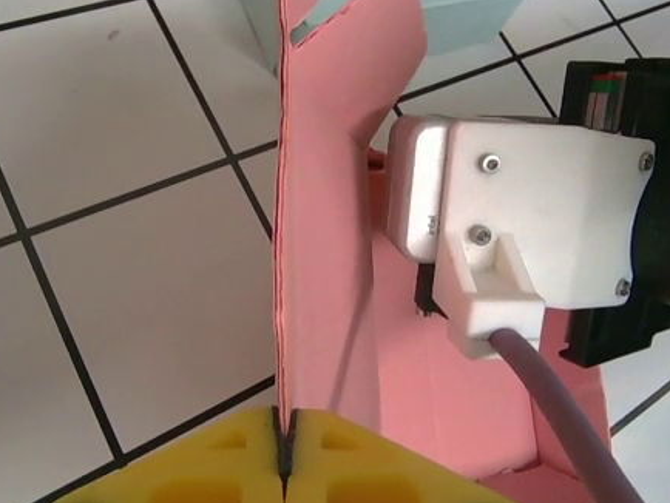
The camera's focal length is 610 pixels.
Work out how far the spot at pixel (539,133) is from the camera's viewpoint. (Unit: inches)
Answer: 6.8
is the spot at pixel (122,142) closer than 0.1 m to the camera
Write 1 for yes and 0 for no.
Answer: 0
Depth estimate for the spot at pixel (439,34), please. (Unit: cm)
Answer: 33.9
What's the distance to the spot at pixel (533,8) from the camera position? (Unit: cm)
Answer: 40.0
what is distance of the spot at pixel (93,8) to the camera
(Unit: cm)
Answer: 28.5
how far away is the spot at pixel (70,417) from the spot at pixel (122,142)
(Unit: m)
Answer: 0.121
